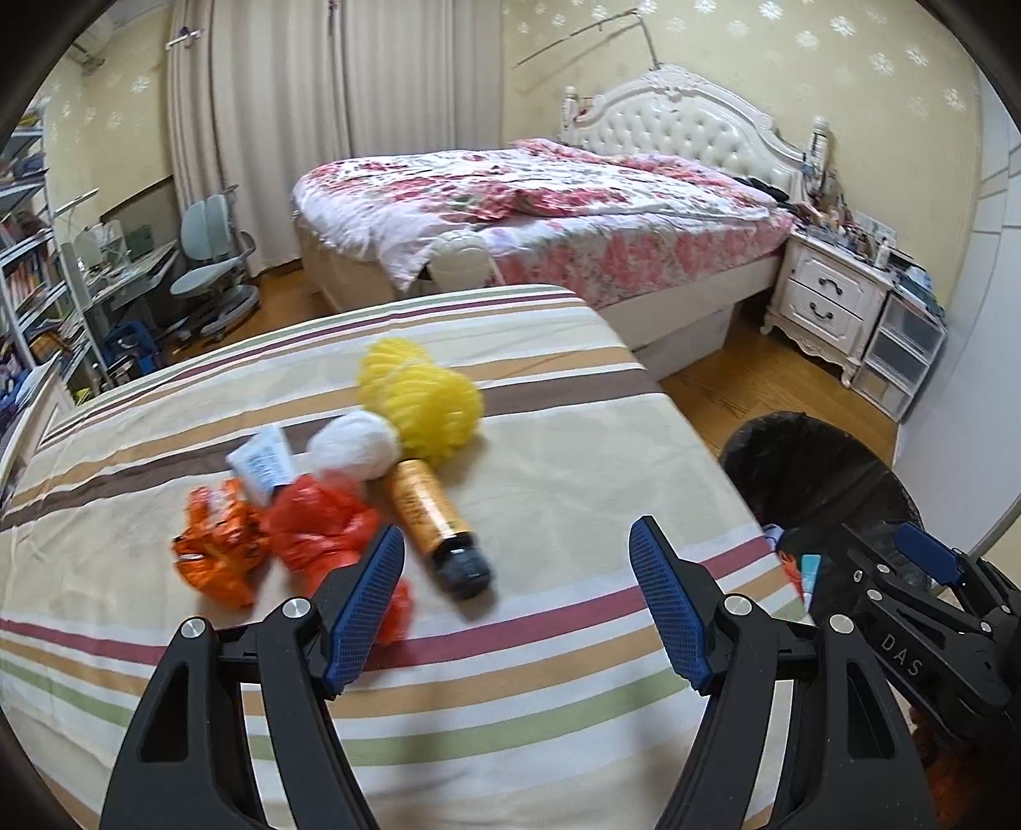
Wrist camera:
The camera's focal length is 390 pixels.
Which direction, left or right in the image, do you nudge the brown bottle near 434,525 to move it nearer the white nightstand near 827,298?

right

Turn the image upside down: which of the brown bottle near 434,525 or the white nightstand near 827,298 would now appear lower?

the white nightstand

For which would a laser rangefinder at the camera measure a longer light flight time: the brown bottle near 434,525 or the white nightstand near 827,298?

the white nightstand

